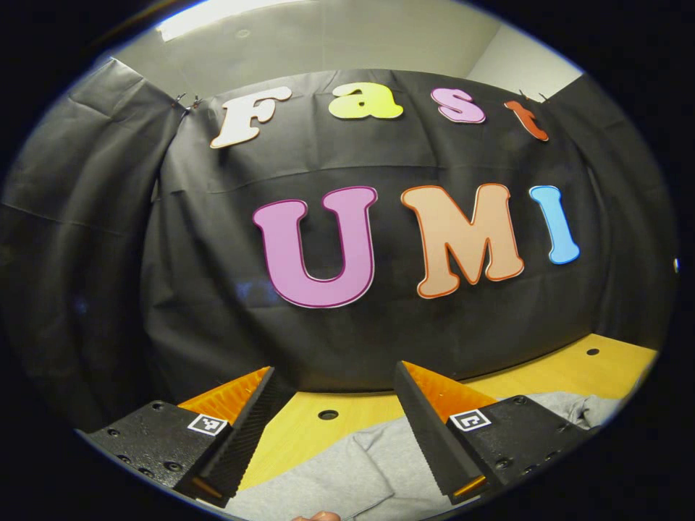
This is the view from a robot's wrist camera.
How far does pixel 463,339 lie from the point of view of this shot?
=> 0.520m
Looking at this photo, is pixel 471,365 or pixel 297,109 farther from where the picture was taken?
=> pixel 297,109
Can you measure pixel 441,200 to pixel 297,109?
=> 0.576m
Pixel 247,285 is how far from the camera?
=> 0.565m
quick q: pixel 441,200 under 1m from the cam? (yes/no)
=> yes
